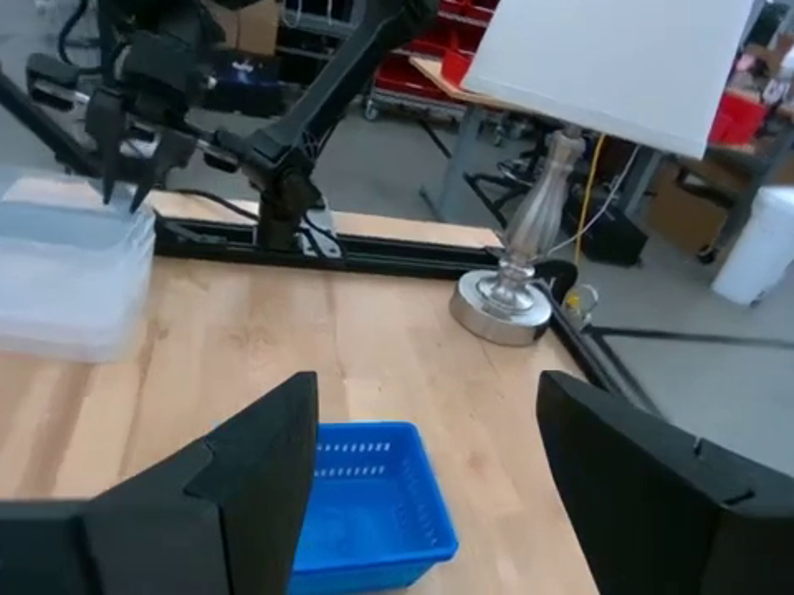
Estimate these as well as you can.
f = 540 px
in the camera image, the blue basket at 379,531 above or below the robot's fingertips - below
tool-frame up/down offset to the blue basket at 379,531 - 0.244 metres down
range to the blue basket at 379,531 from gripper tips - 0.326 metres
